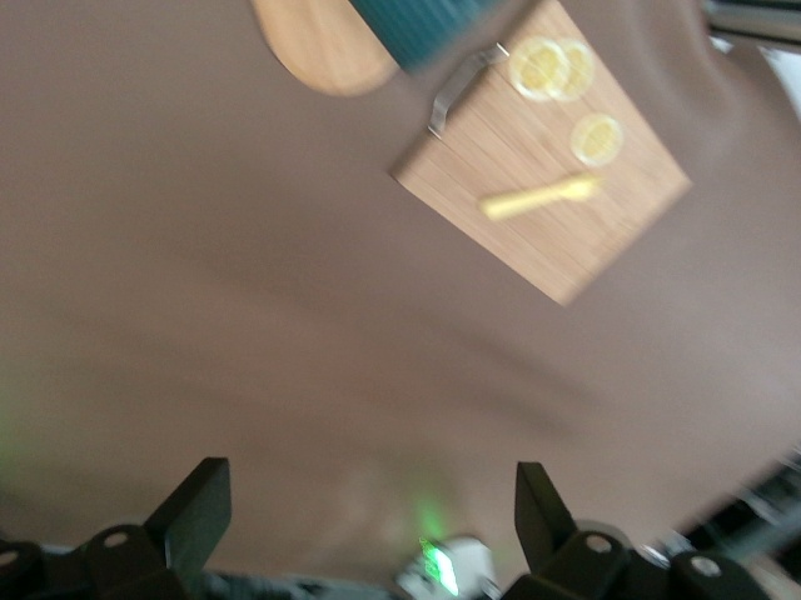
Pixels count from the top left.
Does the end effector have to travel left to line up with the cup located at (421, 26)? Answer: No
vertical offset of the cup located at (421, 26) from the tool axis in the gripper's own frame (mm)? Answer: up by 186
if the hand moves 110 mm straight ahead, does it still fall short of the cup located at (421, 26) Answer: No
